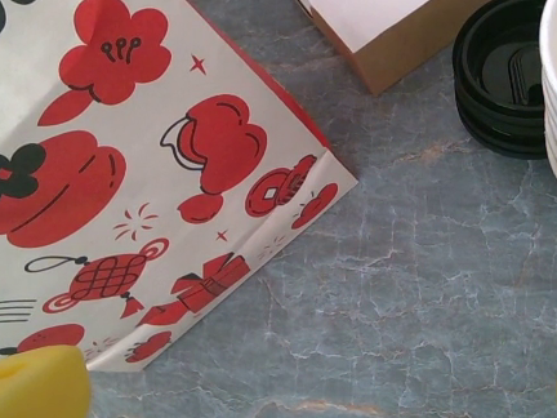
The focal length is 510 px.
How far is it from point <481, 410> over to point <375, 364> in cm? Number only.
Answer: 6.5
Please report the distance between the lens and point <375, 364>. (in cm) Number only.
Answer: 30.9
From the camera, how far is point <375, 319> in cm? Number only.
Answer: 31.7
